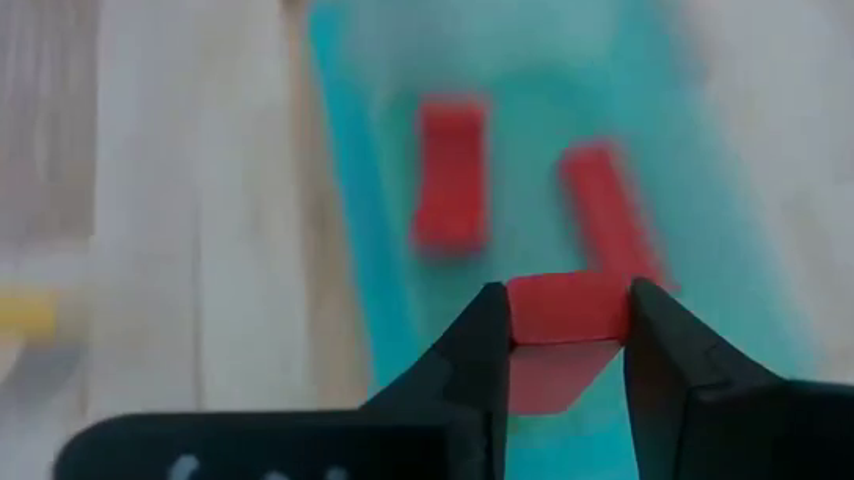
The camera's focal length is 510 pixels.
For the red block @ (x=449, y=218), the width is 2.6 cm.
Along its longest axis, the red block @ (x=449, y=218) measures 6.3 cm.
